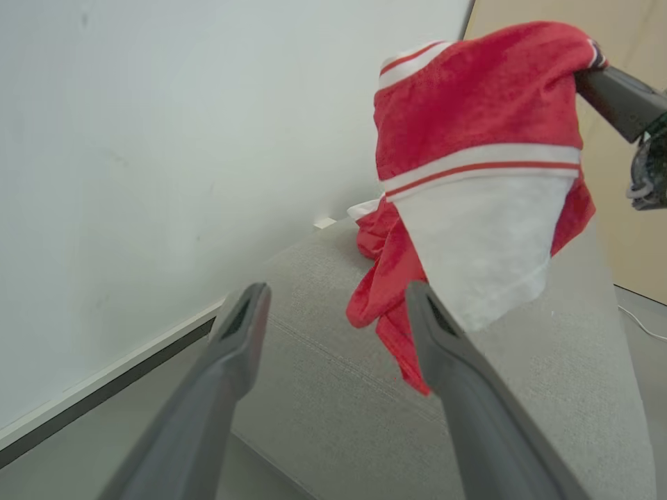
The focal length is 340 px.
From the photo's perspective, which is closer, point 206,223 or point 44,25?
point 44,25

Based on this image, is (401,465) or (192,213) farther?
(192,213)

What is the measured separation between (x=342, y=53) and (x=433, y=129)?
68.1 cm

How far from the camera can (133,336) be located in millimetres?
611

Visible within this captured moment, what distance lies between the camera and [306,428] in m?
0.394

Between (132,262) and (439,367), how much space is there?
58.8cm

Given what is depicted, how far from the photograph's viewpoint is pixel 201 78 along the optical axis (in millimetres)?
526

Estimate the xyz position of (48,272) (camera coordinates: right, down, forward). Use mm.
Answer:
(-385, 30, 441)

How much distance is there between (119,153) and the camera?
464mm

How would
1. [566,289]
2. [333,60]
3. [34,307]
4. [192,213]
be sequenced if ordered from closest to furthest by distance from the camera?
1. [34,307]
2. [566,289]
3. [192,213]
4. [333,60]

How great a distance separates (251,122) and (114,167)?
0.878 feet

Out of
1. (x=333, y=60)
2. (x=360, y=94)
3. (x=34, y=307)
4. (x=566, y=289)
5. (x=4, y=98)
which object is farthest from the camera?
(x=360, y=94)

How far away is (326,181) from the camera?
38.34 inches

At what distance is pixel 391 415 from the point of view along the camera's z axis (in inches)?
13.85

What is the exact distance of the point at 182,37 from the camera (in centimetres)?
47.6

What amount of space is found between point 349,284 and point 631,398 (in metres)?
0.368

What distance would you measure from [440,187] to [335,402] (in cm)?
26.7

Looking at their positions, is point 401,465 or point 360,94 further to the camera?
point 360,94

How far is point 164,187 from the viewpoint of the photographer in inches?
21.49

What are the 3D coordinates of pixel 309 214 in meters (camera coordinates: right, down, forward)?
(-0.068, -0.100, 0.974)

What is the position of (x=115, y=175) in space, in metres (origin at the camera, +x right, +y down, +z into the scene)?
(-0.306, -0.105, 0.472)

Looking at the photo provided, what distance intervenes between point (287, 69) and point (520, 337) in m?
0.620

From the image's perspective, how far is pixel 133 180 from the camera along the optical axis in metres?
0.496
